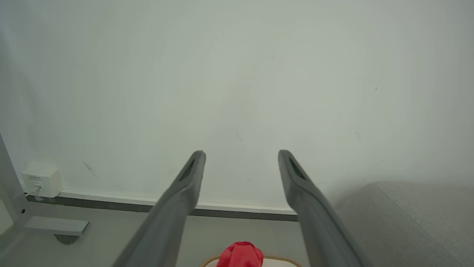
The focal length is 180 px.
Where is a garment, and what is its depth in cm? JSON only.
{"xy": [241, 255], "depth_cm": 45.5}
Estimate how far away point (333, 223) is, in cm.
6.1
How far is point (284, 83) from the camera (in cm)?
53.5
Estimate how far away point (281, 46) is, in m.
0.49
